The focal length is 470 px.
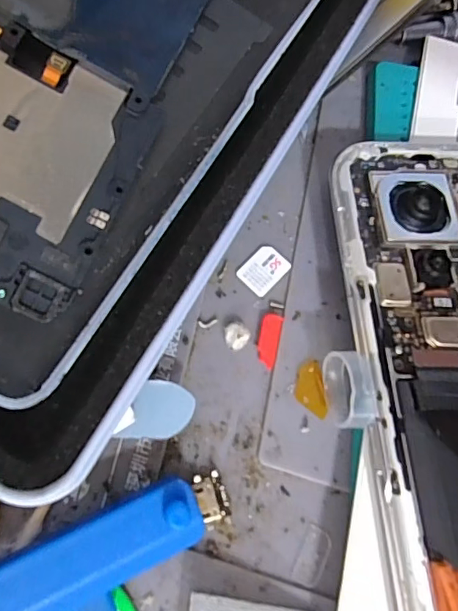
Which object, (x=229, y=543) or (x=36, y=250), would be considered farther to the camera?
(x=229, y=543)

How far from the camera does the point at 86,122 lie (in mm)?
92

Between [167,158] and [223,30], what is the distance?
3.8 centimetres

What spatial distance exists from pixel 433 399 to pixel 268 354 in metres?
0.034

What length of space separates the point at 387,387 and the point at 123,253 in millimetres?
62

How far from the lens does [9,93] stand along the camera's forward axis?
0.086m

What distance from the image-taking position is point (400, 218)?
4.76 inches

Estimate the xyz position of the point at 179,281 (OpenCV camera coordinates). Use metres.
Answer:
(-0.010, -0.005, 0.090)

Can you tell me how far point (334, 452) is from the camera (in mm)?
118

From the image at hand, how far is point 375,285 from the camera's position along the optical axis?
0.380ft

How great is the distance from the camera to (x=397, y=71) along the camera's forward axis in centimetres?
14.4

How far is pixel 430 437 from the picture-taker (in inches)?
4.27

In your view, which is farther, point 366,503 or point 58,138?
point 366,503

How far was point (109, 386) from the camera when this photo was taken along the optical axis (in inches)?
3.33

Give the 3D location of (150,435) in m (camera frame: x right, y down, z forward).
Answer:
(-0.018, 0.026, 0.103)

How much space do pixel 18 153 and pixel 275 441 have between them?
0.085m

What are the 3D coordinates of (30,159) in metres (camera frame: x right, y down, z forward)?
(-0.041, -0.030, 0.088)

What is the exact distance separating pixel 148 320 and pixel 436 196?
0.262ft

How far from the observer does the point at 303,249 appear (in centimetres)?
13.0

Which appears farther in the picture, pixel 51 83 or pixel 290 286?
pixel 290 286
